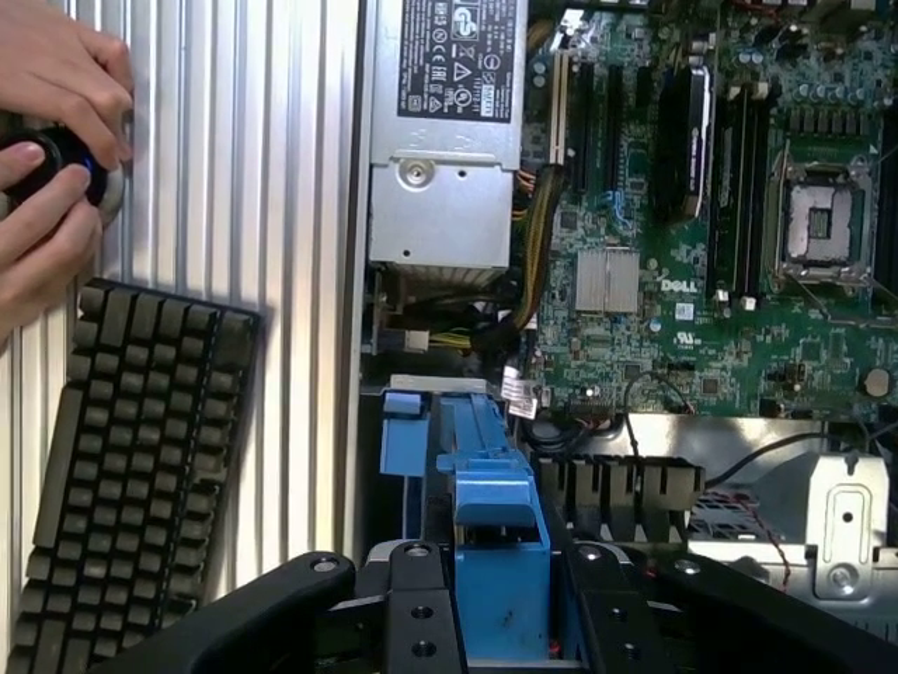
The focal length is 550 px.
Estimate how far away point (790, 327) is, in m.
0.402
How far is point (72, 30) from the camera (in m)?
0.373
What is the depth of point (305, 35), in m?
0.410
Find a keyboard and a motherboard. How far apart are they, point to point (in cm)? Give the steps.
Keyboard: pixel (150, 417), depth: about 38.6 cm
Motherboard: pixel (724, 245), depth: about 38.0 cm
Difference in the image plane: about 41.8 cm
Depth difference = 38.6 - 38.0 = 0.6 cm
Distance = sqrt(difference in the image plane^2 + depth difference^2) = sqrt(41.8^2 + 0.6^2) = 41.8 cm
